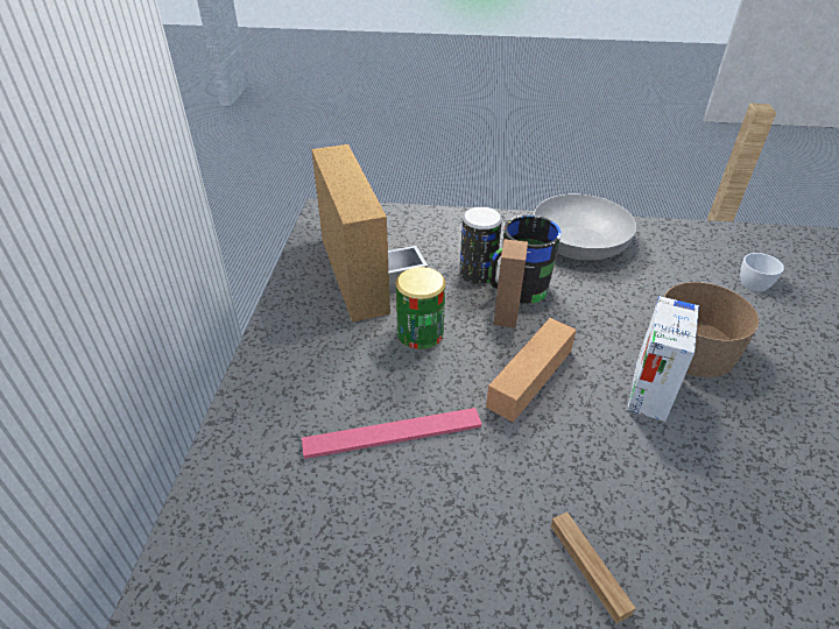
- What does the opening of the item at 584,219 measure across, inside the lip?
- roughly 7 inches
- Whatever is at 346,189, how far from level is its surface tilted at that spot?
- roughly 0 deg
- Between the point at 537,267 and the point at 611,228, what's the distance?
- roughly 11 inches
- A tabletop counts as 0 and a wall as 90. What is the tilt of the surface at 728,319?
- roughly 86 deg
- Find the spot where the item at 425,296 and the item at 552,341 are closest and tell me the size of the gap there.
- roughly 5 inches
